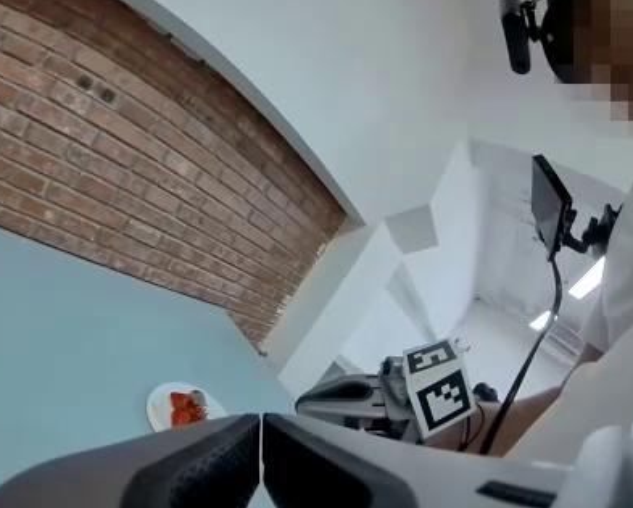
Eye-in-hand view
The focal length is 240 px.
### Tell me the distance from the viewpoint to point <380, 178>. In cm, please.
108.6 cm

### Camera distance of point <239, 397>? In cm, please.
45.1 cm

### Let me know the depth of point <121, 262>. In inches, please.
23.1 in

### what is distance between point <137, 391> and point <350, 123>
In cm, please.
98.4 cm

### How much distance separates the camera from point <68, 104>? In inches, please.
14.6 in

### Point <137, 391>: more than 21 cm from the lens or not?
yes

